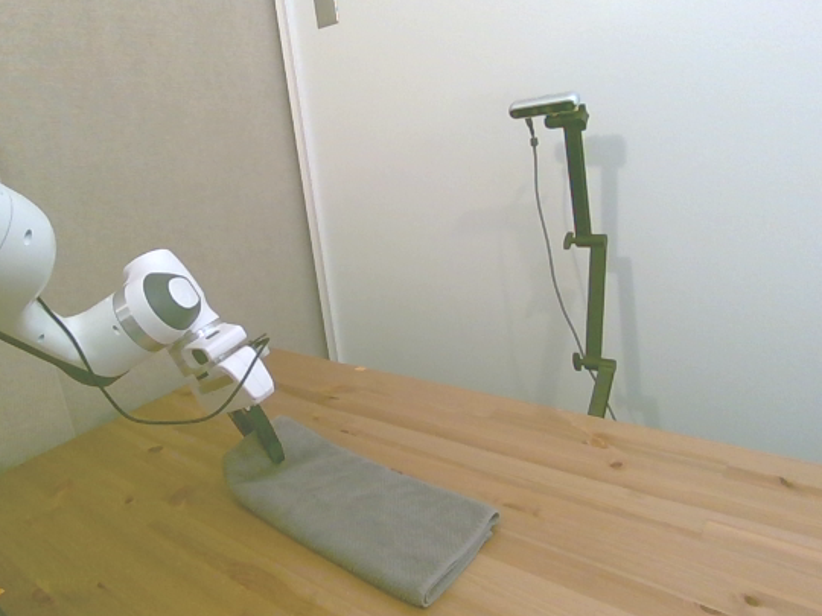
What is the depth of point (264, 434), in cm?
85.6
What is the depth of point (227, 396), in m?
0.850
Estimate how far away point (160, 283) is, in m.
0.752
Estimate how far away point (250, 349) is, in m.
0.813
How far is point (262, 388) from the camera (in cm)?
79.7
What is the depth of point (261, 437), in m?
0.856
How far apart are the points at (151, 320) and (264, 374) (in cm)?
16.4
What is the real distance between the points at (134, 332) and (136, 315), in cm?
2.2
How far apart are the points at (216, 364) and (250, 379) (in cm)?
5.0
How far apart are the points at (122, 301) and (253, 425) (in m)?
0.254
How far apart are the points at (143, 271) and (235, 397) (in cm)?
21.1
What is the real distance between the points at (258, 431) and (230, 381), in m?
0.088
